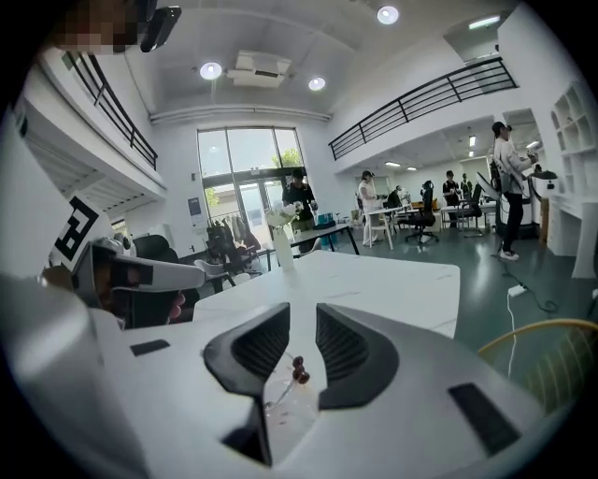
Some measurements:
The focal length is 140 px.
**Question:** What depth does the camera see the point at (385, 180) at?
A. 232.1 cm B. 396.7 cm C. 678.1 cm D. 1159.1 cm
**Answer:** C.

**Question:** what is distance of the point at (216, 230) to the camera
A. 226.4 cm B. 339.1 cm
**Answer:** A.

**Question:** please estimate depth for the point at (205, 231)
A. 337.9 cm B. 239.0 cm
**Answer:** A.

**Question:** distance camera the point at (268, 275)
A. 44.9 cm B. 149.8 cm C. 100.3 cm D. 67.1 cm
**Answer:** D.

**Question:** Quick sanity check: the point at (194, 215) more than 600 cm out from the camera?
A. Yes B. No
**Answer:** B.

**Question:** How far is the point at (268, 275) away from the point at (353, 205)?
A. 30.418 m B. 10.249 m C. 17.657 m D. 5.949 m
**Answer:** D.

